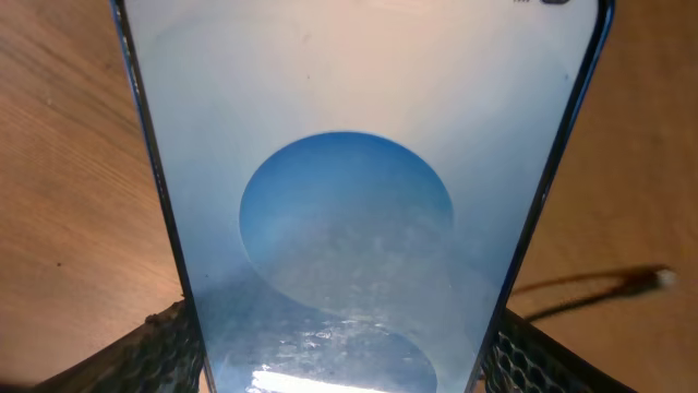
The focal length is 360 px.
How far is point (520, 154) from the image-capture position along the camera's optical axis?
6.3cm

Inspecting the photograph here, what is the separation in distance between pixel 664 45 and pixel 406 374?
133 millimetres

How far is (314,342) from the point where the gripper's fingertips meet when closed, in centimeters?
1.4

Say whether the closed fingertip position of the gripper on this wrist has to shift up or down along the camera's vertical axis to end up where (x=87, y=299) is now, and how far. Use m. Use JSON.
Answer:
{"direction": "down", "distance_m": 0.029}

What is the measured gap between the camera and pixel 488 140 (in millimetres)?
62

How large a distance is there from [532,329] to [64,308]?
0.267 meters

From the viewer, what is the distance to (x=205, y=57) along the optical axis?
2.24 inches

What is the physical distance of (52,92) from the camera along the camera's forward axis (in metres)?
0.126

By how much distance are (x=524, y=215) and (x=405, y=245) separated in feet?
0.078

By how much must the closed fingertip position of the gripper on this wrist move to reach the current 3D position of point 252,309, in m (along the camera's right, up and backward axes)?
(-0.021, 0.008, 0.015)

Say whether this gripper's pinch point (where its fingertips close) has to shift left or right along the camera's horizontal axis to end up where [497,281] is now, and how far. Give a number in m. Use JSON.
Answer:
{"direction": "right", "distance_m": 0.033}

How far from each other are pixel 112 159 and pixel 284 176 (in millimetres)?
119

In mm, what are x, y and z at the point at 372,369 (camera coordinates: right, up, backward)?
(6, -43, -88)

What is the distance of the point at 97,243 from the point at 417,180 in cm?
18.6

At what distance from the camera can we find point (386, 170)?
0.065 meters

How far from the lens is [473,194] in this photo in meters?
0.067

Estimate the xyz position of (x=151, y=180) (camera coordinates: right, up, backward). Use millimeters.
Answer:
(-86, 7, -153)

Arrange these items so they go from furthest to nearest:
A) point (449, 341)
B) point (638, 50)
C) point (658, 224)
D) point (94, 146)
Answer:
1. point (658, 224)
2. point (94, 146)
3. point (638, 50)
4. point (449, 341)

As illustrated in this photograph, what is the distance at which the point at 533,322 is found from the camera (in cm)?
23.4

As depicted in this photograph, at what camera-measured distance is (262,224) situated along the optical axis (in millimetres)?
70

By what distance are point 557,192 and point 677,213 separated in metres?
0.064

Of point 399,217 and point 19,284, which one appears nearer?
point 399,217

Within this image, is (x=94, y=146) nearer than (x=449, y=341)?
No

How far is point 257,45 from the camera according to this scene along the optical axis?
56 mm

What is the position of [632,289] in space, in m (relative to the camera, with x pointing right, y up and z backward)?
(0.169, -0.055, -0.209)

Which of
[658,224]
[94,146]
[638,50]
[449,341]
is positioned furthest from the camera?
[658,224]
